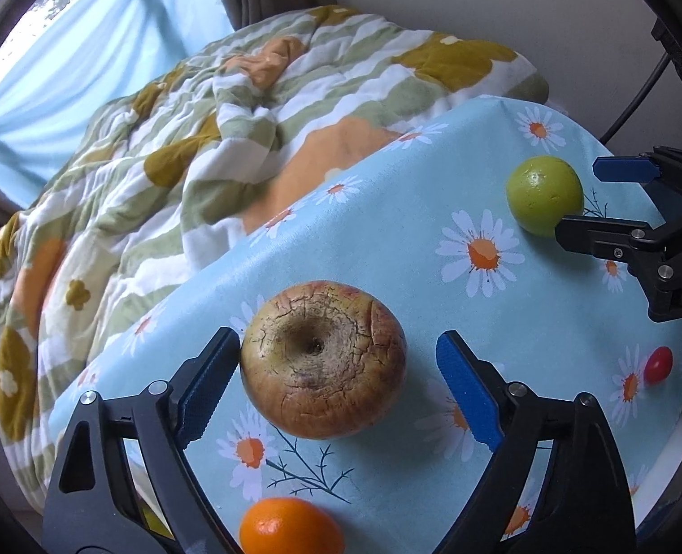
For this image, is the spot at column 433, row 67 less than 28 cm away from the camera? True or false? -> false
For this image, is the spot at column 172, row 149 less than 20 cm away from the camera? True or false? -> false
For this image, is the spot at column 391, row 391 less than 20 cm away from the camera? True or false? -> true
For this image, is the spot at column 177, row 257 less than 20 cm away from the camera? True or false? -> false
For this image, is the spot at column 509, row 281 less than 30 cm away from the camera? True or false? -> true
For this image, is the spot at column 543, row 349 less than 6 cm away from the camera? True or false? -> false
